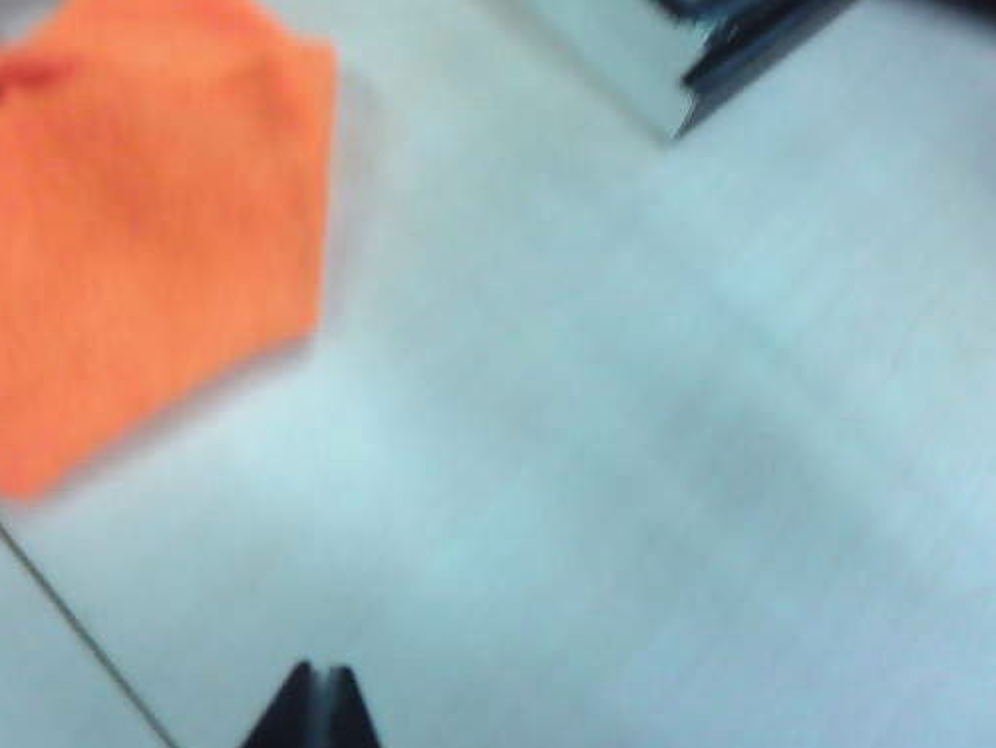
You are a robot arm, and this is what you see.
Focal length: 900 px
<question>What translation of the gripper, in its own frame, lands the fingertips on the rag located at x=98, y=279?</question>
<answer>Left: 3.8 inches, down: 2.1 inches and forward: 7.9 inches</answer>
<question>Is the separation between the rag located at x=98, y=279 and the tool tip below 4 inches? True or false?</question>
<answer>False</answer>
